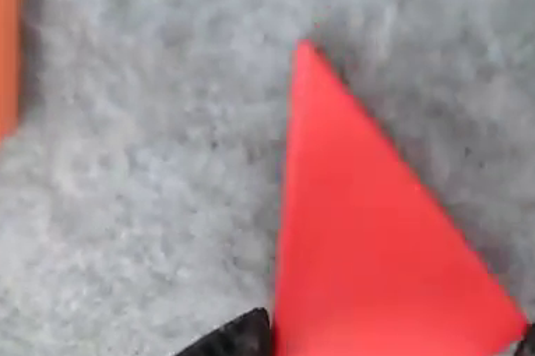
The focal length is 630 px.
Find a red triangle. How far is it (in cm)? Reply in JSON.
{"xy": [390, 312], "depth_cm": 11.5}
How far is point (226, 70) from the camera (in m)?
0.107
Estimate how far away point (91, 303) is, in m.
0.129
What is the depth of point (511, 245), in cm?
12.0
